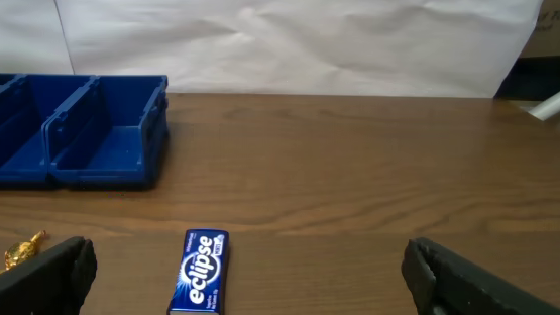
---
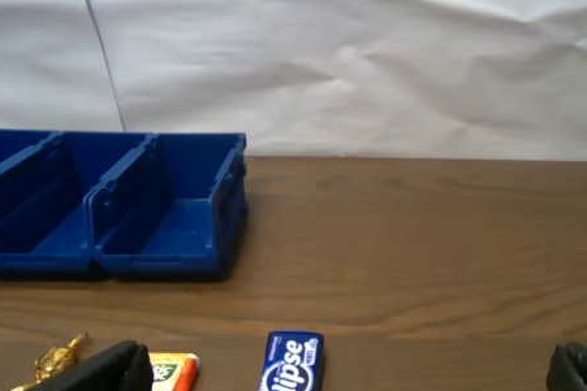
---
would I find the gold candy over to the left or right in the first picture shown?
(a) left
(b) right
(a) left
